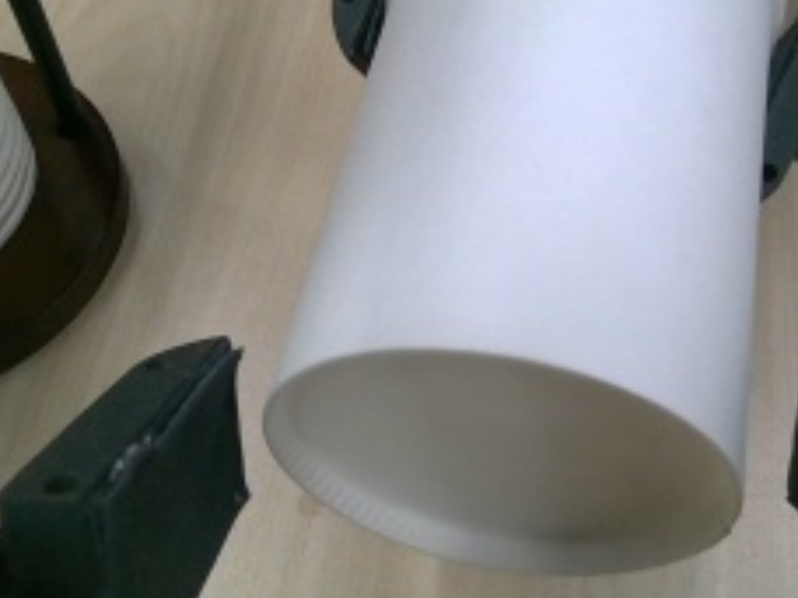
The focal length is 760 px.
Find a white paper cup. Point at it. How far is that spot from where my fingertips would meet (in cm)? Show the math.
Where the fingertips would meet: pixel (510, 383), depth ≈ 11.4 cm
White paper cup: pixel (414, 428), depth ≈ 8.9 cm
Ahead = object depth − fingertip depth = 8.9 − 11.4 = -2.5 cm
Right of the fingertips ≈ -1.3 cm
Down from the fingertips ≈ 0.4 cm
Straight-line distance = √(ahead² + right² + down²) = √((-2.5)² + (-1.3)² + 0.4²) = 2.8 cm
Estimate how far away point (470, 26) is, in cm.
9.4
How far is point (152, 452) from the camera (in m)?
0.072
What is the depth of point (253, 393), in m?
0.189
